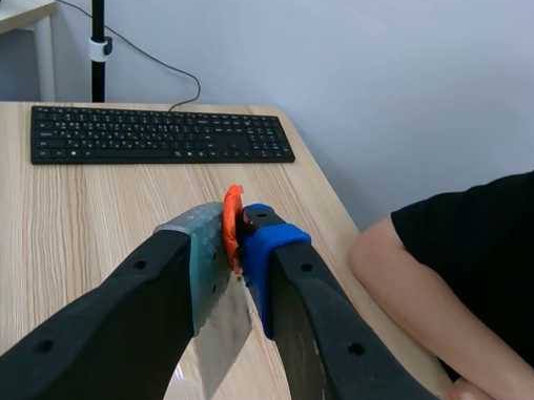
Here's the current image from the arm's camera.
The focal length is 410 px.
**Question:** Next: overall length of the black keyboard.
**Answer:** 0.409 m

**Question:** Could you check which is nearer to the camera, the orange tag or the black keyboard?
**Answer:** the orange tag

